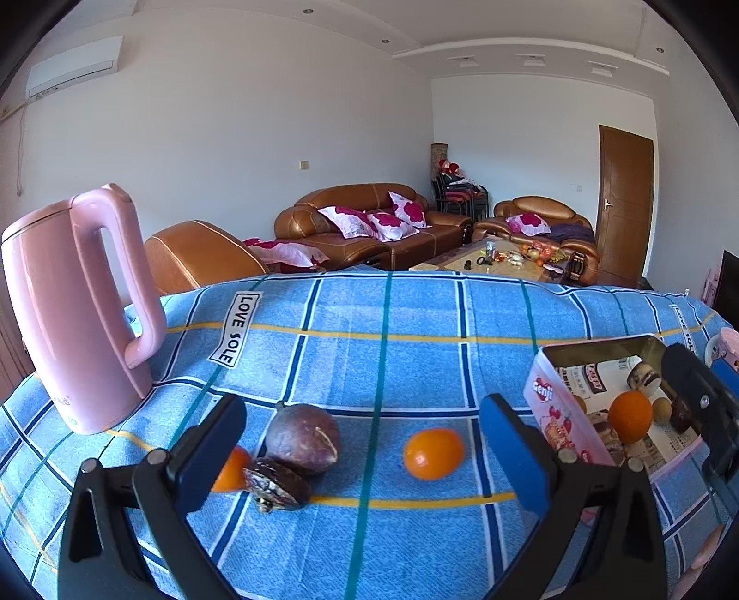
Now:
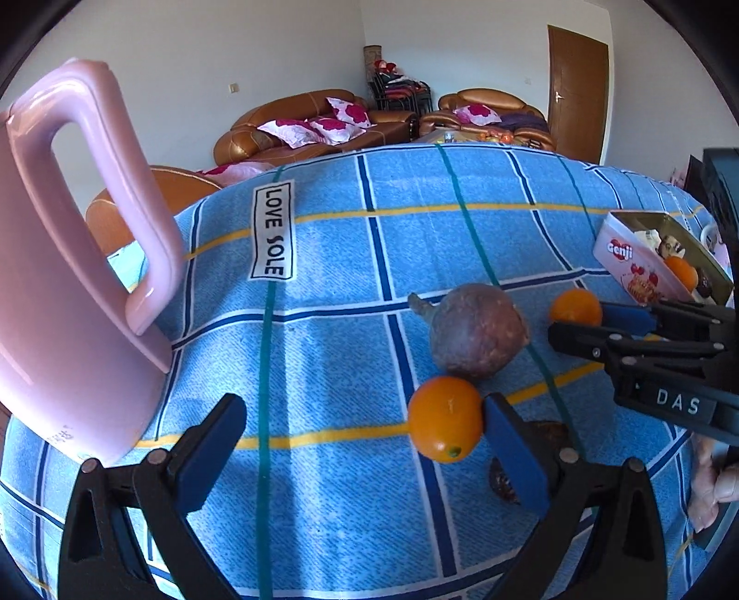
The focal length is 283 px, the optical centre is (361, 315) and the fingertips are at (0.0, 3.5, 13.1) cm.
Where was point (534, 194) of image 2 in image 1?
[469, 326]
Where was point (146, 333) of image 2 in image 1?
[134, 369]
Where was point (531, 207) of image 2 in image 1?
[460, 341]
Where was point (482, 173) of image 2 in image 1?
[418, 305]
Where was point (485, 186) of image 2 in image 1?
[416, 318]
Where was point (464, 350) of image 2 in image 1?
[273, 446]
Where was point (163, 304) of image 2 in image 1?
[147, 356]
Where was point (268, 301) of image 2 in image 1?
[211, 378]
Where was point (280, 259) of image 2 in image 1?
[233, 351]
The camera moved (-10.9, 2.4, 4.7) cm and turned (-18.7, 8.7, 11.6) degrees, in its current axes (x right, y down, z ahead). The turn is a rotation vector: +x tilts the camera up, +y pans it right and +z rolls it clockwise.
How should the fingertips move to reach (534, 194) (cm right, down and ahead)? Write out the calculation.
Same point in image 1: (469, 326)
Lens distortion: too large to triangulate
Depth ≈ 21.8 cm
Right of the camera ≈ 16.7 cm
Down from the camera ≈ -11.8 cm
Offset = (right, down, depth) − fingertips = (16.7, -11.8, 21.8) − (0.0, 3.5, 13.1) = (16.7, -15.3, 8.7) cm
Is that point where the fingertips would close? no
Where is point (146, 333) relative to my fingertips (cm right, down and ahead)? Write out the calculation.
Same point in image 1: (134, 369)
Lens distortion: too large to triangulate
Depth ≈ 14.5 cm
Right of the camera ≈ -14.0 cm
Down from the camera ≈ 1.2 cm
Offset = (right, down, depth) − fingertips = (-14.0, 1.2, 14.5) − (0.0, 3.5, 13.1) = (-14.0, -2.3, 1.4) cm
Is that point where the fingertips would close? no
